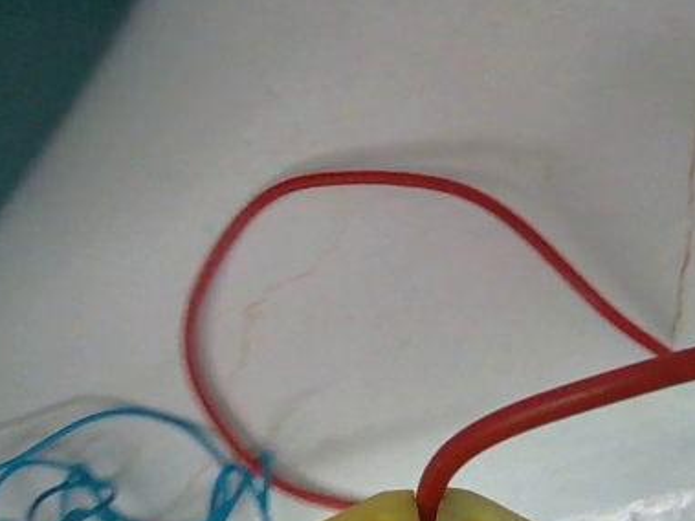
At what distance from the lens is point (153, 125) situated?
0.618 ft

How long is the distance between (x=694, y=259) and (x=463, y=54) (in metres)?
0.066

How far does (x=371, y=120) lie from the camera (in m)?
0.166

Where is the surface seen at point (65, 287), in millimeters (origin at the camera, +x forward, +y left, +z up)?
(212, 79, -8)

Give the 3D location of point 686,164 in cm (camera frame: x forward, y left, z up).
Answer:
(14.2, -6.9, 2.0)

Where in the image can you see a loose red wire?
(369, 175)

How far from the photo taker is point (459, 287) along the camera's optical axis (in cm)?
16.7

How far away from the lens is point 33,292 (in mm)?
217

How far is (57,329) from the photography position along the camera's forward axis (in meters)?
0.217

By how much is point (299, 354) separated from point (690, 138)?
0.348ft

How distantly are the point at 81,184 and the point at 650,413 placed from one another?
15.6cm

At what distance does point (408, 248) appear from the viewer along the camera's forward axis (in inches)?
6.67

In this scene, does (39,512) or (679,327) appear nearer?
(679,327)

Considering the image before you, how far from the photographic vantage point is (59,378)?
0.221 m

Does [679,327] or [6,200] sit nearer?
[679,327]

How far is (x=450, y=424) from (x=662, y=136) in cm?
8.3

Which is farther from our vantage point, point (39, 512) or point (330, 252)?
point (39, 512)

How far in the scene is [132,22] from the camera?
0.597ft
